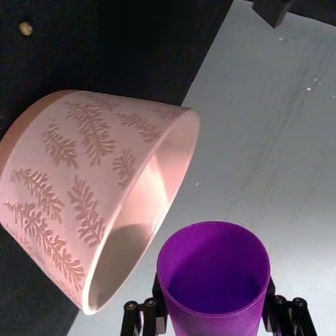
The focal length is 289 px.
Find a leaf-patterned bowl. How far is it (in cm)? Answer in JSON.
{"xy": [53, 167], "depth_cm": 13.0}
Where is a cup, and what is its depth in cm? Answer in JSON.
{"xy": [212, 280], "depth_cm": 16.4}
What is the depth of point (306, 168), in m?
0.680
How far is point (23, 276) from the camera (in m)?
0.231
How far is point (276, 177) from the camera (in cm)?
68.6
